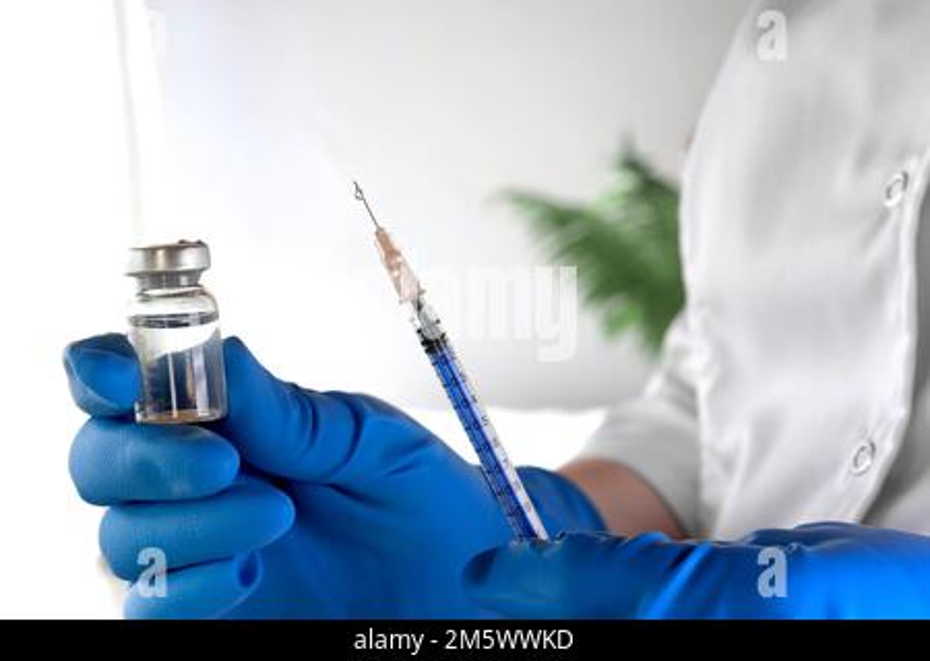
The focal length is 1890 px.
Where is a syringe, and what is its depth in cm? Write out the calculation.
Location: (457, 389)
Edges: (354, 182), (536, 538)
Size in pixels = √((536 − 354)² + (538 − 182)²) = 400 px
Real size ≈ 9.3 cm
Depth = focal length × real size / size in pixels = 1890 × 9.3 / 400 = 43.9 cm
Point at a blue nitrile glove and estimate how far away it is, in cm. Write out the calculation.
Location: (284, 500)
Edges: (73, 459), (598, 525)
Size in pixels = √((598 − 73)² + (525 − 459)²) = 529 px
Real size ≈ 12.7 cm
Depth = focal length × real size / size in pixels = 1890 × 12.7 / 529 = 45.4 cm
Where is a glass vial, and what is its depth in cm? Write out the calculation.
Location: (176, 335)
Edges: (166, 244), (187, 422)
Size in pixels = √((187 − 166)² + (422 − 244)²) = 179 px
Real size ≈ 4.0 cm
Depth = focal length × real size / size in pixels = 1890 × 4.0 / 179 = 42.2 cm
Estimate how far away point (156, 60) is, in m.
0.553
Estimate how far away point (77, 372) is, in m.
0.420
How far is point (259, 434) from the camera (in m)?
0.438
